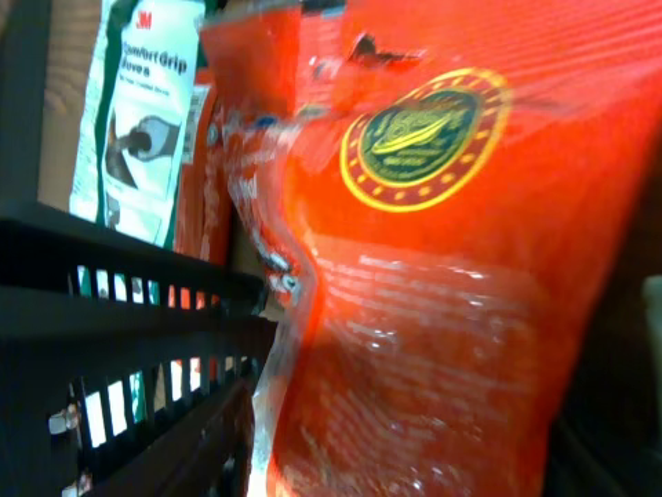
Operator here: in the gripper camera, should I jog up or down to aim at the barcode?
(A) down (B) up
Answer:
B
distance left right from fingers to the barcode?
(A) 7 cm to the left (B) 7 cm to the right
Answer:
A
if the hand moves 20 cm straight ahead, does it still fall short of the barcode
(A) No (B) Yes
Answer:
A
